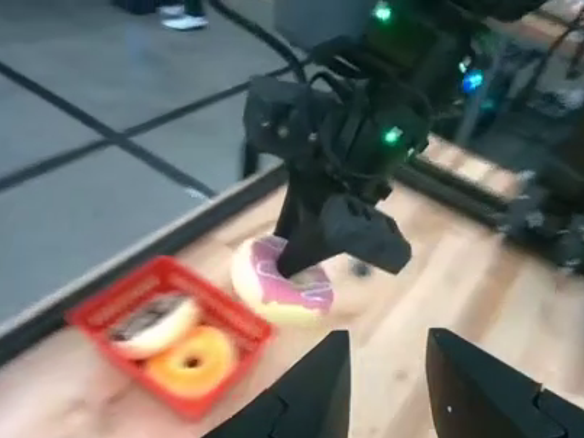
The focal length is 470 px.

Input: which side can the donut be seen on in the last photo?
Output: Left.
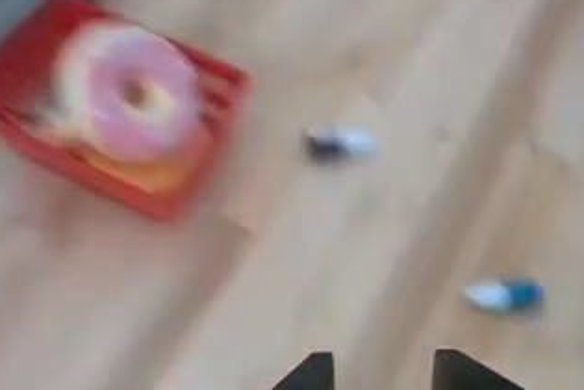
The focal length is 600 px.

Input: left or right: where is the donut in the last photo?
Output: Left.
